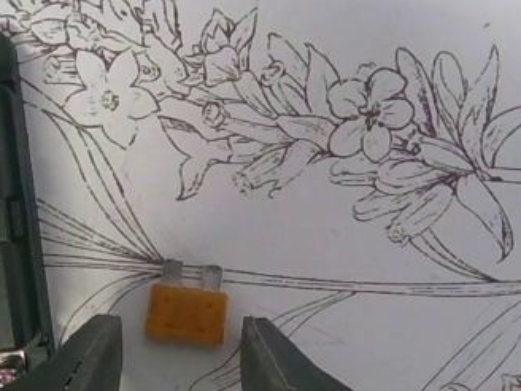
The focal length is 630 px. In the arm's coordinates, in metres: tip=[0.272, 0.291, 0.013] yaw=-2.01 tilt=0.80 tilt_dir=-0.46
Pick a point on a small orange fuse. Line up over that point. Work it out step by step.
Small orange fuse: at (183, 315)
Going straight down, the gripper lands at: (167, 331)
Error right in the image: about 0.004 m
Error up in the image: about 0.004 m
Image right, in the arm's axes = (cos(yaw), sin(yaw)) = (cos(-2.01), sin(-2.01)) = (-0.425, -0.905)
Image up, in the arm's axes = (-sin(yaw), cos(yaw)) = (0.905, -0.425)
Move = error right * image right + error up * image up = 0.004 * (-0.425, -0.905) + 0.004 * (0.905, -0.425) = (0.002, -0.005) m
Goal = tip + move = (0.272, 0.291) + (0.002, -0.005) = (0.274, 0.286) m
Distance to move = sqrt(0.002^2 + (-0.005)^2) = 0.005 m
Lined up before moving (within 0.02 m)? 0.005 < 0.02, so yes
